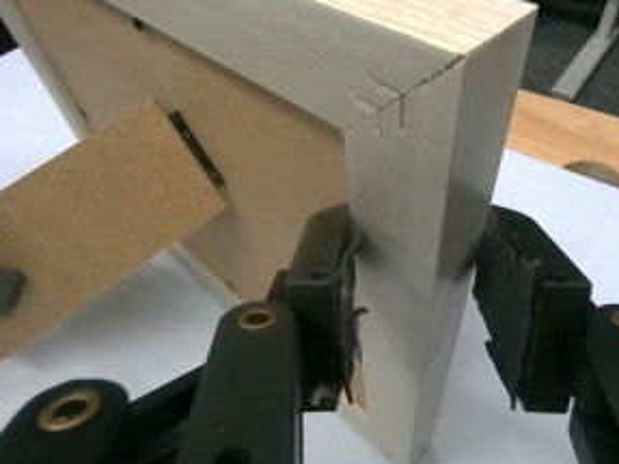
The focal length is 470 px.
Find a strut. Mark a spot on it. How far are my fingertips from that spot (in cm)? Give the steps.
Where the fingertips would meet: pixel (407, 251), depth ≈ 11.2 cm
Strut: pixel (76, 225), depth ≈ 18.9 cm
Ahead = object depth − fingertip depth = 18.9 − 11.2 = 7.7 cm
Right of the fingertips ≈ -12.8 cm
Down from the fingertips ≈ -0.6 cm
Straight-line distance = √(ahead² + right² + down²) = √(7.7² + (-12.8)² + (-0.6)²) = 14.9 cm
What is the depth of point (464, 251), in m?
0.09
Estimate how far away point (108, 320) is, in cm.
26.5
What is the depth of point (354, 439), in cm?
21.7
